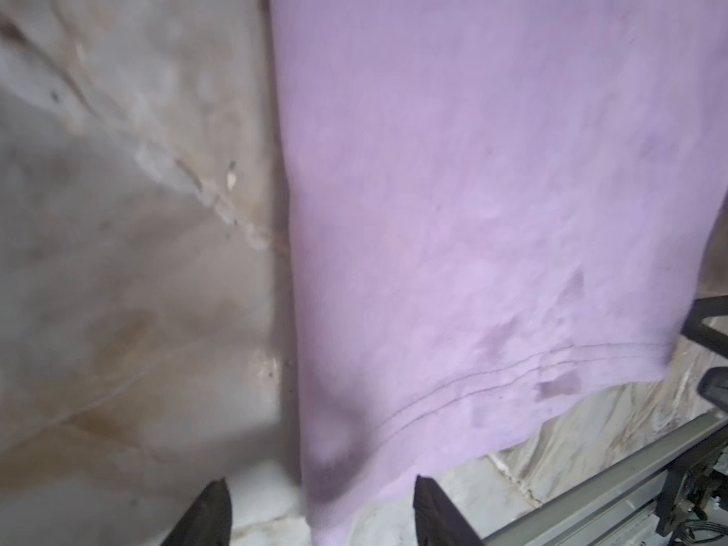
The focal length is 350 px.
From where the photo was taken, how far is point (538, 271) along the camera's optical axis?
12.5cm

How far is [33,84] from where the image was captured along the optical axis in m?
0.057

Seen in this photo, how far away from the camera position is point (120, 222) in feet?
0.220

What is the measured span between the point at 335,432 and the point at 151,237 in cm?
6.8

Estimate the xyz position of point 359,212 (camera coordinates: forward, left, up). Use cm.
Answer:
(8.8, 0.2, 1.4)

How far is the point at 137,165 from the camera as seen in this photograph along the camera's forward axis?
0.221ft

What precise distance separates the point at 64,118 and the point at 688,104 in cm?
19.8

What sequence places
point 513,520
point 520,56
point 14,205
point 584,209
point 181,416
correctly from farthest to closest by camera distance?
point 513,520
point 584,209
point 520,56
point 181,416
point 14,205

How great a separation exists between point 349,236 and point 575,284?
9.9cm

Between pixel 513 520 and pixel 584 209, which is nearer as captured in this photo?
pixel 584 209

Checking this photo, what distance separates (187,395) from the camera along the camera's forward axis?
8.0cm

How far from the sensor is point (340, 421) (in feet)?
0.324

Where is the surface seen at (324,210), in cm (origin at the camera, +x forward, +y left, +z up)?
(8.5, 1.0, 1.4)

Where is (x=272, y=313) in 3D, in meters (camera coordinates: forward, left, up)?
(0.088, 0.024, -0.010)

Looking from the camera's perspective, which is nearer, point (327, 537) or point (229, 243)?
point (229, 243)

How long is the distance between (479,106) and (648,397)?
240 mm

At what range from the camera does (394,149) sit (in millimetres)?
88

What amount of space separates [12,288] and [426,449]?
0.402 ft

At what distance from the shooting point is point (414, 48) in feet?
0.279

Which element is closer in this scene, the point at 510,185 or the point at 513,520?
the point at 510,185

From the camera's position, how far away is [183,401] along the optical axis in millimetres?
80

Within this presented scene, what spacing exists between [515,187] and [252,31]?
0.260 feet

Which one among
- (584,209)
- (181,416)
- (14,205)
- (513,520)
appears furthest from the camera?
(513,520)
